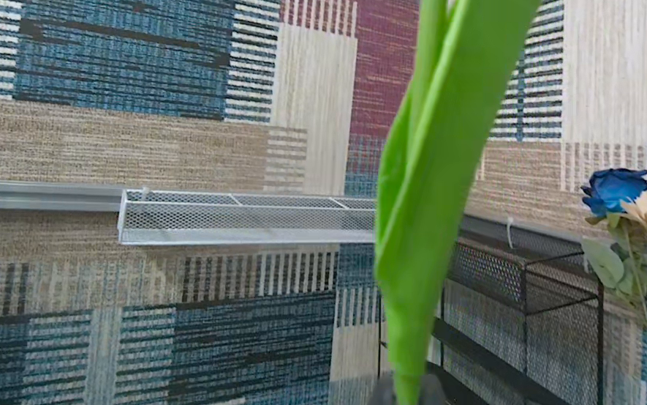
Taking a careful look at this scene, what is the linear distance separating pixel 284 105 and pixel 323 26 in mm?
142

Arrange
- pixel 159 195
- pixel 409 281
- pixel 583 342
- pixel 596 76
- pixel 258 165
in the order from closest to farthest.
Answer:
pixel 409 281
pixel 596 76
pixel 583 342
pixel 159 195
pixel 258 165

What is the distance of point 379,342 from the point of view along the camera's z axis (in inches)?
36.63

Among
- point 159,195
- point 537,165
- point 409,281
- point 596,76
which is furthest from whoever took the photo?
point 159,195

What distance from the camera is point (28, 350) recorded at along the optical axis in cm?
73.5

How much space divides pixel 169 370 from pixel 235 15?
19.56 inches

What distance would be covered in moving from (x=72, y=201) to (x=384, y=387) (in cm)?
68.8

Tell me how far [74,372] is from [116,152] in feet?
0.906

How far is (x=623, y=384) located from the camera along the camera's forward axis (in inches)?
22.22

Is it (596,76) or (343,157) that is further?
(343,157)

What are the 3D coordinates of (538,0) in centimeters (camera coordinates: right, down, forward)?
(3.2, -2.8, 6.6)

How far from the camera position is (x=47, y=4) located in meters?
0.677

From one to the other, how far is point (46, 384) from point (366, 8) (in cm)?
68.7

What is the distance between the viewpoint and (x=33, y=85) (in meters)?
0.686

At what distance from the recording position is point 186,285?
0.793m

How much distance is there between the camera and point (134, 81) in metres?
0.726

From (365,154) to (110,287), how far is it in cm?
42.1

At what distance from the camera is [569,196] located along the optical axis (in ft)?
2.025

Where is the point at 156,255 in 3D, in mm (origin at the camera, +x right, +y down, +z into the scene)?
(-230, 64, 773)

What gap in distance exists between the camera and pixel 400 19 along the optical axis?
0.867 metres

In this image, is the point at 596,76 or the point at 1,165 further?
the point at 1,165

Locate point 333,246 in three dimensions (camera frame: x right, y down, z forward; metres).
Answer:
(0.023, 0.066, 0.873)

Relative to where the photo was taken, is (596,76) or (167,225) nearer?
(596,76)
